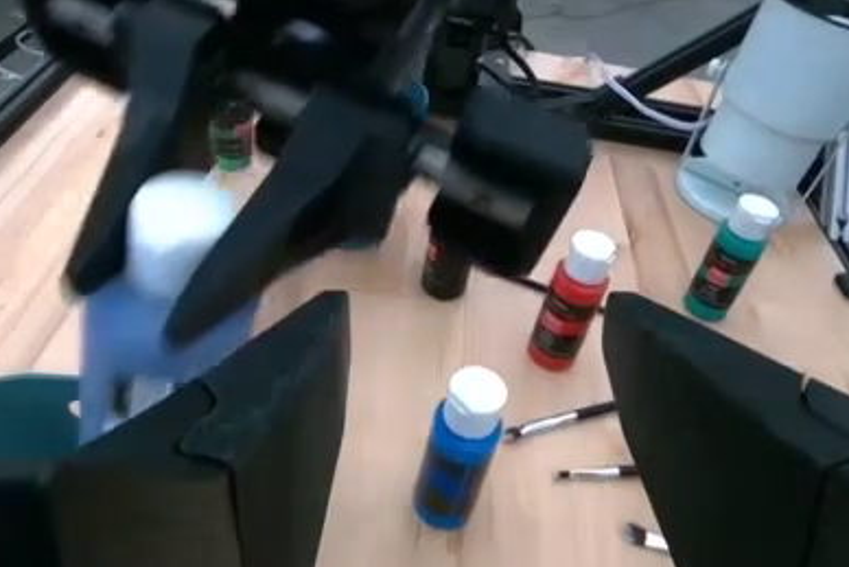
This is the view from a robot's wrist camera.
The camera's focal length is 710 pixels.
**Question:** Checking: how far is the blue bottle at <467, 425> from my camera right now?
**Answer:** about 32.4 cm

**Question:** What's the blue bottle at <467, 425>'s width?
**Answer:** about 3.1 cm

